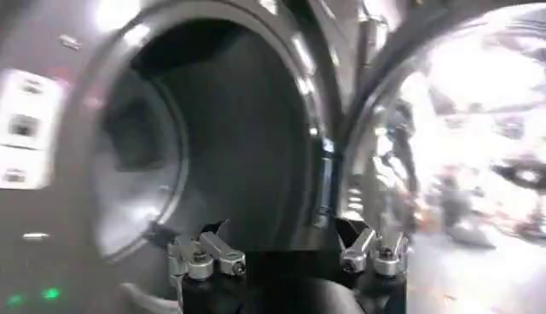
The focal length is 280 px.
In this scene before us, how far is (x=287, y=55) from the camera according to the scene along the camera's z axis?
471 millimetres

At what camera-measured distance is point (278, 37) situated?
445 mm

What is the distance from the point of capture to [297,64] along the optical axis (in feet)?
1.612

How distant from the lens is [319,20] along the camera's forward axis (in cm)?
47.5

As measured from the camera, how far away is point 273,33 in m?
0.435

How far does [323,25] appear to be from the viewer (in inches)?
19.26

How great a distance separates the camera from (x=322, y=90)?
547 millimetres

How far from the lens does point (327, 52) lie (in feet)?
1.678

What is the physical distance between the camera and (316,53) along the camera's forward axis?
50.7 cm
